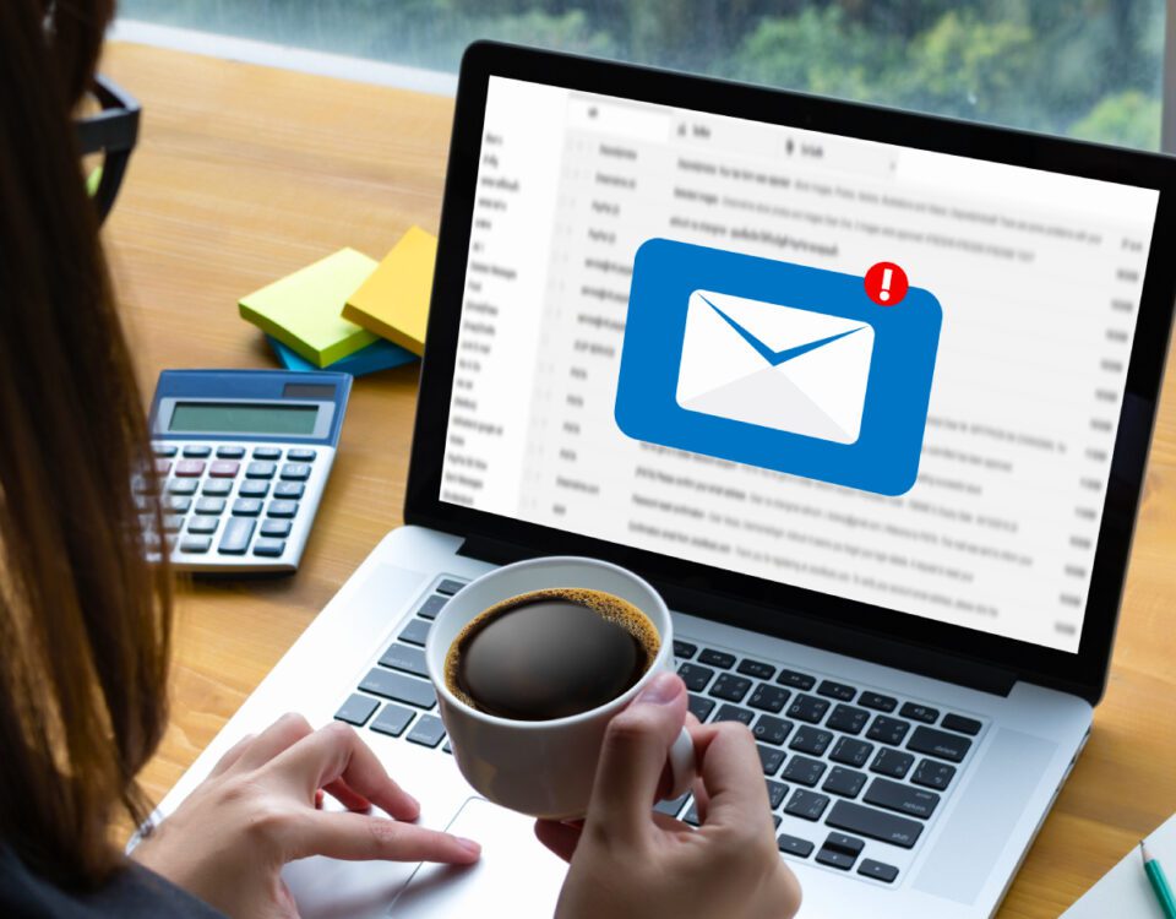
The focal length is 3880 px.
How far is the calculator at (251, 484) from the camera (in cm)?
184.3
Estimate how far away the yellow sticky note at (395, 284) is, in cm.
193.6
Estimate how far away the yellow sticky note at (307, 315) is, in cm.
195.1
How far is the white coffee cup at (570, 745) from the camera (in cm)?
153.5
